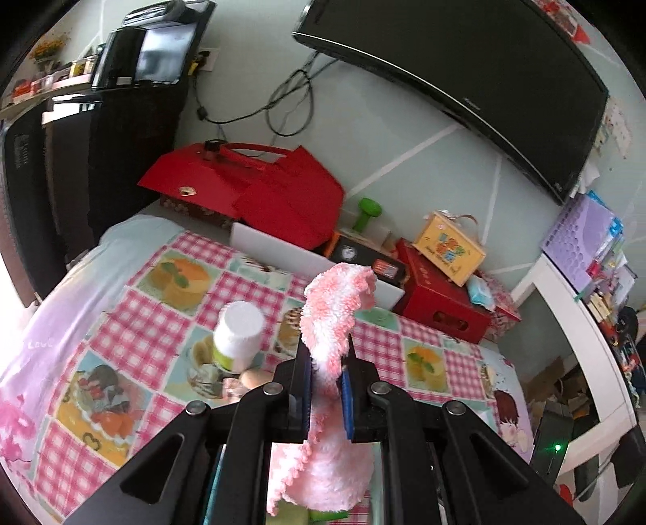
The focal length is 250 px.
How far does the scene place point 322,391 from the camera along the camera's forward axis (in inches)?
3.75

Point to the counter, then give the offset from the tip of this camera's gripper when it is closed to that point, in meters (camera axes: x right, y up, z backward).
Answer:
(436, 364), offset (0.240, -0.146, -0.327)

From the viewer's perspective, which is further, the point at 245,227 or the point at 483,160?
the point at 483,160

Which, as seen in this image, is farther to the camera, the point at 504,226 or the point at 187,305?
the point at 504,226

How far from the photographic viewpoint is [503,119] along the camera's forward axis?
385 mm

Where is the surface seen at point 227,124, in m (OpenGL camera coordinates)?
(-0.292, 0.475, -0.623)

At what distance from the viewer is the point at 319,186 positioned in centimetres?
60.2

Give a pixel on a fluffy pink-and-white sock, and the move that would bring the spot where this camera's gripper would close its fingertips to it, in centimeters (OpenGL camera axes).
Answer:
(335, 311), offset (0.6, 2.0, 2.4)

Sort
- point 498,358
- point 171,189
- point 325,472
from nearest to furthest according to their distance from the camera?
point 325,472, point 171,189, point 498,358

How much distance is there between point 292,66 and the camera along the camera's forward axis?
512 mm

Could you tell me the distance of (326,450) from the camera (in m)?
0.091

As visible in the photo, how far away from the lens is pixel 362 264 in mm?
527

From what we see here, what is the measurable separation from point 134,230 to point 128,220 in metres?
0.053

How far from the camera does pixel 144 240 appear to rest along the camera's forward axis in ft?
1.263

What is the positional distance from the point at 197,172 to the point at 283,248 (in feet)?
1.011

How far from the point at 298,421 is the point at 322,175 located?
66.2cm

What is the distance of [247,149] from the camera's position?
24.13 inches

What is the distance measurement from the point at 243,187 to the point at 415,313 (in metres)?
0.527

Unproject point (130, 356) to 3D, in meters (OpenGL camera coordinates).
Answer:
(-0.253, -0.104, -0.243)
